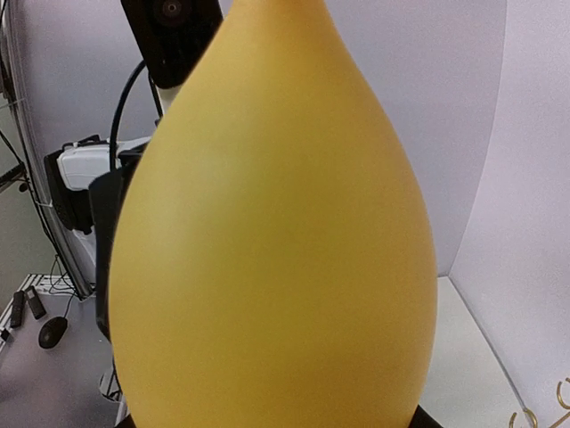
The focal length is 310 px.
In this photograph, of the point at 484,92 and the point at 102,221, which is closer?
the point at 102,221

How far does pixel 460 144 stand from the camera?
1.962 ft

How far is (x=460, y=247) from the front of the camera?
2.446ft

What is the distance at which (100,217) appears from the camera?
0.10 meters

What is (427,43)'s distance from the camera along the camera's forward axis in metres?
0.49

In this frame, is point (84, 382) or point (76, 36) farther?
point (84, 382)

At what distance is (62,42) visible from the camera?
1.429ft

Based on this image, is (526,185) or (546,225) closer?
(546,225)

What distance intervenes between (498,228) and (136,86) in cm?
83.4

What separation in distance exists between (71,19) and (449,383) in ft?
3.48

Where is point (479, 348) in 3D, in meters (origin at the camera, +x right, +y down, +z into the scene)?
(0.475, 0.316, 0.570)

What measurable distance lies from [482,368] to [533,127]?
0.53 metres

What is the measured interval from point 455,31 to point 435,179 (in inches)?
13.16

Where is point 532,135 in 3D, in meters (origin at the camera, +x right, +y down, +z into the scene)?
(0.511, -0.160, 0.457)

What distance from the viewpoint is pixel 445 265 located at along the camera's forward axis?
0.78 meters

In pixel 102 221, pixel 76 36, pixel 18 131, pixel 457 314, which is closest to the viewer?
pixel 102 221

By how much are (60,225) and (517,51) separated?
1.13 m

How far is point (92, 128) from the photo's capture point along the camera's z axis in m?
0.54

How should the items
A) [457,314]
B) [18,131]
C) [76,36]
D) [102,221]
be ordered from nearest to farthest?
[102,221], [76,36], [18,131], [457,314]

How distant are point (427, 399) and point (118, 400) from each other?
0.62 metres

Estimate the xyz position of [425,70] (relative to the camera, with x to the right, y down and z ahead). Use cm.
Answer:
(29.0, -28.5, 51.5)

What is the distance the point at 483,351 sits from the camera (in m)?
0.56

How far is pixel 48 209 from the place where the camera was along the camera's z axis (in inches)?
23.47
